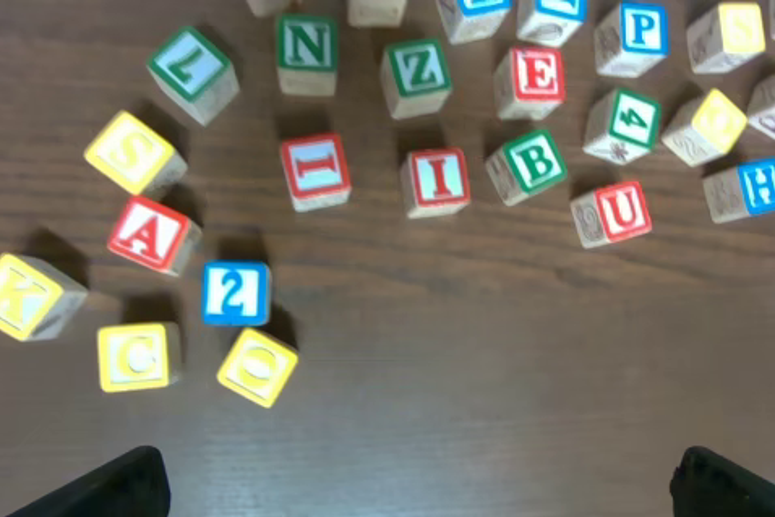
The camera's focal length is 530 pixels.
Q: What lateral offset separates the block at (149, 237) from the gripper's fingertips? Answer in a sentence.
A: The lateral shift required before the jaws line up with the block at (149, 237) is 0.126 m left.
